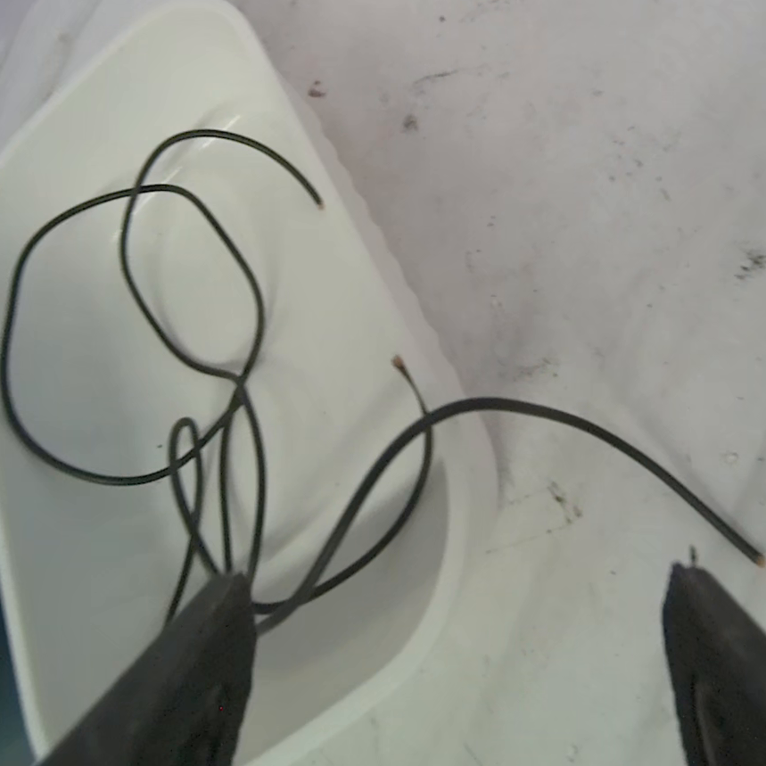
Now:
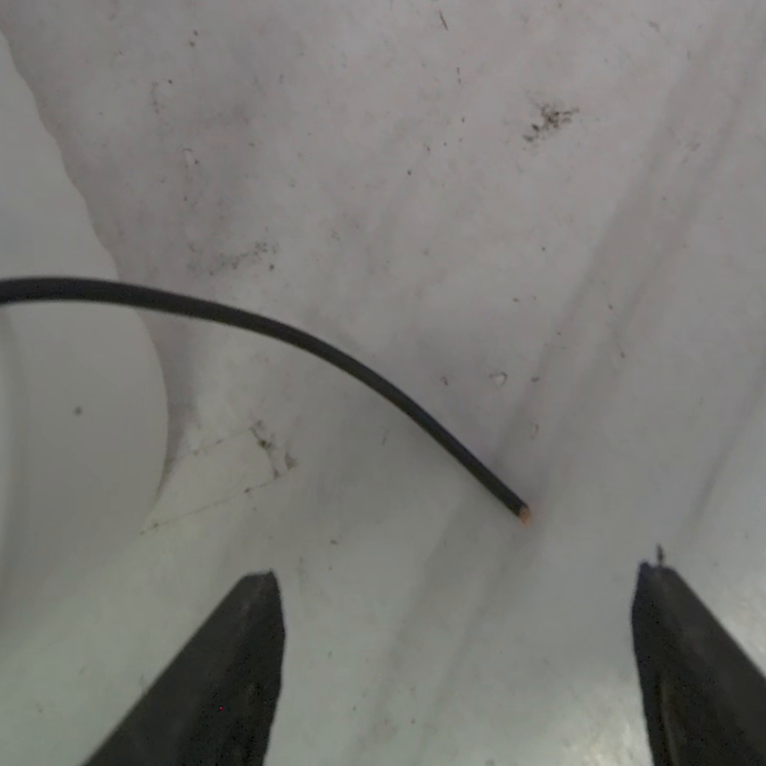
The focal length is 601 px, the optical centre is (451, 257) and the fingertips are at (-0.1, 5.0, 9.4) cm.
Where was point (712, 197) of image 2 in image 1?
out of view
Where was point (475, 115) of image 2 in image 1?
[696, 261]
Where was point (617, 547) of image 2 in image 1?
out of view
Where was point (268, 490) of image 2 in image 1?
[564, 532]
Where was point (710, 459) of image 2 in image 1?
out of view
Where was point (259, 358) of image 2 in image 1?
[551, 439]
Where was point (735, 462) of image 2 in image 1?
out of view
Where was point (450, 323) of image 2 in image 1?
[689, 415]
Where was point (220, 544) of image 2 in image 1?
[533, 568]
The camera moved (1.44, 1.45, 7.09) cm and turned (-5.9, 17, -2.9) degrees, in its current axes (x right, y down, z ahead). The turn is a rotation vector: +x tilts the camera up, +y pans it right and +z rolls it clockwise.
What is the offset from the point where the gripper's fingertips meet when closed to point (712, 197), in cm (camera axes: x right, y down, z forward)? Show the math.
Match in image 1: out of view, so can't triangulate
Estimated depth ≈ 14.0 cm
Right of the camera = (x - centre x) · depth / focal length = (712 - 451) · 14.0 / 601 = 6.1 cm
Down from the camera = (y - centre y) · depth / focal length = (197 - 257) · 14.0 / 601 = -1.4 cm
From the fingertips = (right, down, depth) - fingertips = (6.1, -1.4, 14.0) - (-0.1, 5.0, 9.4) = (6.2, -6.4, 4.6) cm
Between the fingers? no
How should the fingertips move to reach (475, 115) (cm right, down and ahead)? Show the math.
Match in image 1: (696, 261)
Lens distortion: small, but non-square pixels can throw off triangulation
Estimated depth ≈ 14.7 cm
Right of the camera ≈ 0.6 cm
Down from the camera ≈ -3.3 cm
From the fingertips = (right, down, depth) - fingertips = (0.6, -3.3, 14.7) - (-0.1, 5.0, 9.4) = (0.7, -8.3, 5.3) cm
Between the fingers? no
